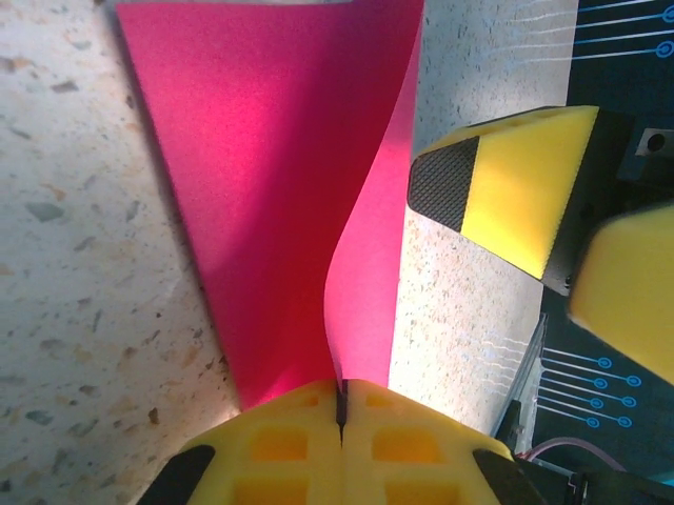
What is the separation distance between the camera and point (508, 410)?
0.454 m

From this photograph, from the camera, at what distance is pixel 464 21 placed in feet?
0.589

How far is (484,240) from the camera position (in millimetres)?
130

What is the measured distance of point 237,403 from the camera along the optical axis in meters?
0.096

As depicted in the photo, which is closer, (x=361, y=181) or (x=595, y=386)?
(x=361, y=181)

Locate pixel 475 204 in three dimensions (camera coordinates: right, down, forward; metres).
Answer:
(0.042, -0.014, 0.125)

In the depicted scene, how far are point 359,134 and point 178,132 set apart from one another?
6.0cm

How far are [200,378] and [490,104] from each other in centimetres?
21.3

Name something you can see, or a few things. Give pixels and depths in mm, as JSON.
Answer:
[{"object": "sheet", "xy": [275, 180], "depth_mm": 94}]

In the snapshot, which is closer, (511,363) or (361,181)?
(361,181)

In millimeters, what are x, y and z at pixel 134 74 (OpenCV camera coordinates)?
(-32, -28, 65)

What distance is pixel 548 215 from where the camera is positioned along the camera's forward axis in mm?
130

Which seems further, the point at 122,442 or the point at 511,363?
the point at 511,363

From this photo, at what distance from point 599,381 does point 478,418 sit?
422 millimetres

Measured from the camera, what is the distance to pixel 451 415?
257 millimetres

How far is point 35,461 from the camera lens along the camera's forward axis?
0.061m

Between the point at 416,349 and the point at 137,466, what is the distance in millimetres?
135

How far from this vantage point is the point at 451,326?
0.229 m
